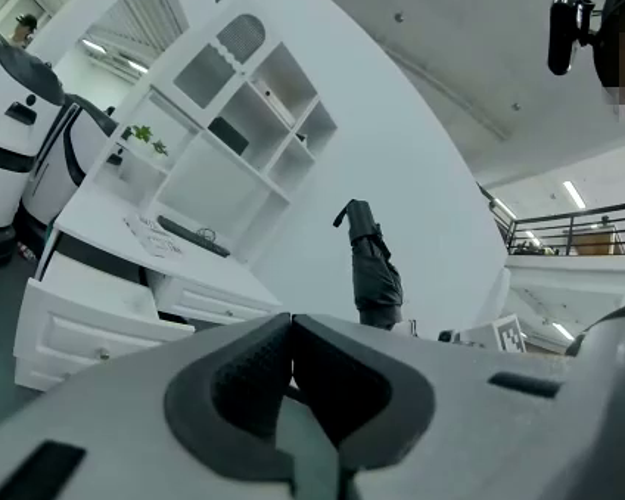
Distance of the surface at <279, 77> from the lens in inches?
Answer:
41.1 inches.
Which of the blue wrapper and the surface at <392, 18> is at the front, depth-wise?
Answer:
I can't spot any blue wrapper.
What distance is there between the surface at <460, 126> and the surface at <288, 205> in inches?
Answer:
224.5 inches.
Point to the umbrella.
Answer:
<372, 269>
